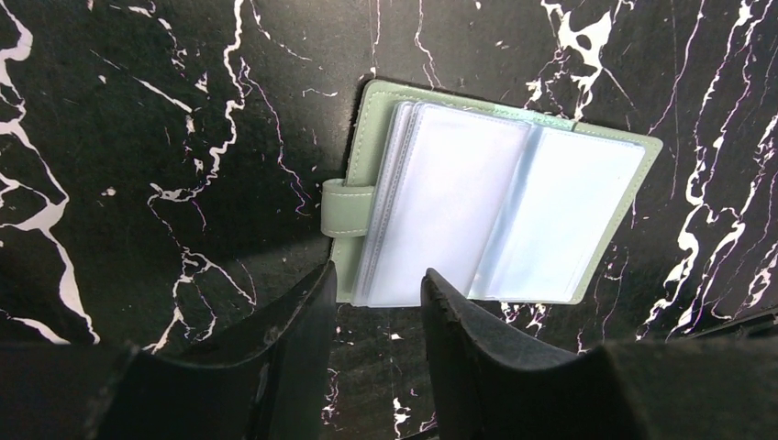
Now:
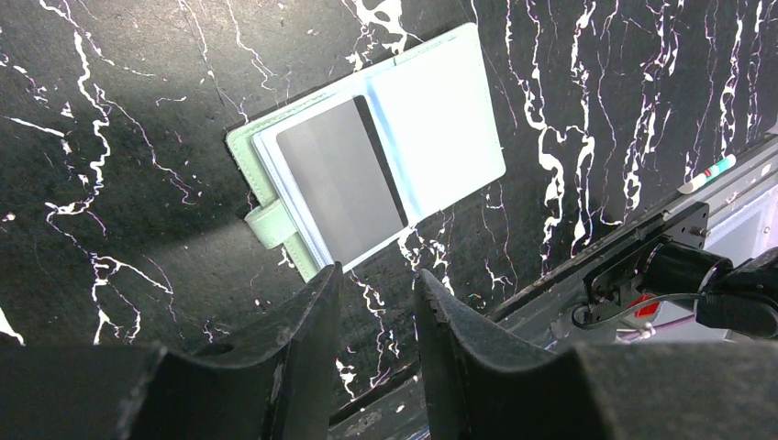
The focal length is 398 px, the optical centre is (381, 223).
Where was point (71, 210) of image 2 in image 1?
[175, 196]
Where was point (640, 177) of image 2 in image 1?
[773, 275]
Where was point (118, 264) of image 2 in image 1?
[209, 264]
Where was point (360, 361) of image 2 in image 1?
[418, 405]
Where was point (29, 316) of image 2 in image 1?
[104, 300]
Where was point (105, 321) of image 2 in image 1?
[179, 319]
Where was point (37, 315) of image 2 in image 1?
[111, 300]
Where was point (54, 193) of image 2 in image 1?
[163, 175]
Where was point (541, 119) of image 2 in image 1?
[701, 194]
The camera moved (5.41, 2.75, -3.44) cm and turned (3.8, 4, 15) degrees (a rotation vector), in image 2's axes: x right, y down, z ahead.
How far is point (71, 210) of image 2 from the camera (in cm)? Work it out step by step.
Same point in image 1: (175, 196)
Lens distortion: small
Without the rotation = (175, 196) rotated by (-3.8, -4, -15) degrees = (142, 282)
Parallax in y = 282 − 210 = 72 px
Pixels from centre = 282 − 223 = 59 px
Depth = (focal length × move down − pixels from centre × move ahead) ÷ parallax = (398 × 2.75 − 59 × (-3.44)) ÷ 72 = (1094.5 − (-202.96)) ÷ 72 = 1297.46 ÷ 72 = 18.0 cm
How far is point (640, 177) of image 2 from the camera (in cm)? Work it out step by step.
Same point in image 1: (773, 275)
Lens distortion: small
Without the rotation = (773, 275) rotated by (-3.8, -4, -15) degrees = (726, 204)
Parallax in x = 726 − 640 = 86 px
Pixels from centre = 726 − 381 = 345 px
Depth = (focal length × move right − pixels from centre × move ahead) ÷ parallax = (398 × 5.41 − 345 × (-3.44)) ÷ 86 = (2153.18 − (-1186.8)) ÷ 86 = 3339.98 ÷ 86 = 38.8 cm
